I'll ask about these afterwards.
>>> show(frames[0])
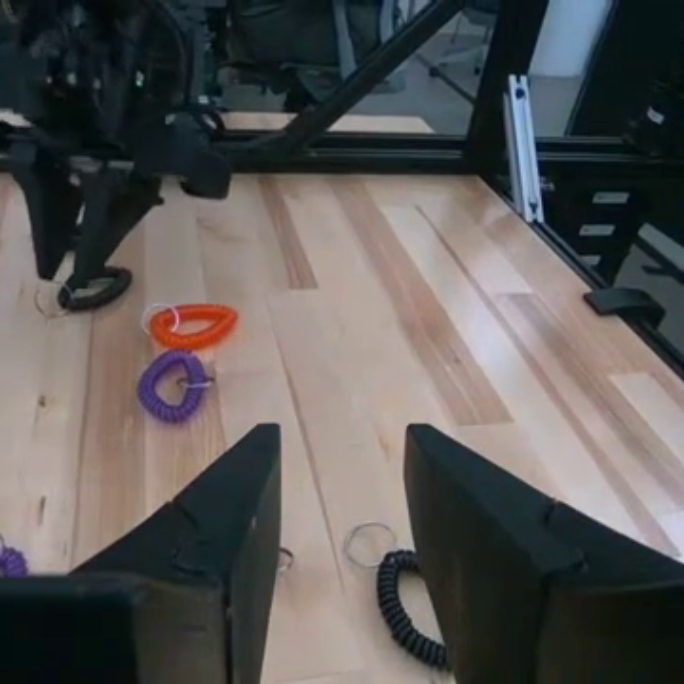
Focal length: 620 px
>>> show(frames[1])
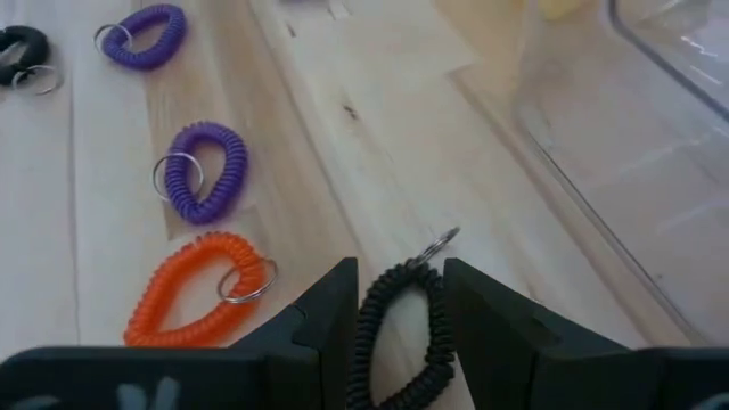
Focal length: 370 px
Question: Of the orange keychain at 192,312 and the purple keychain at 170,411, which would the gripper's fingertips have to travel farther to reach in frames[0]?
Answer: orange keychain

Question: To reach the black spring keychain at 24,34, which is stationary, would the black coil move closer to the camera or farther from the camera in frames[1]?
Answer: farther

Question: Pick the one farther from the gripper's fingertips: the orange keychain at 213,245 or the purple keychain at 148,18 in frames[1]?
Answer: purple keychain

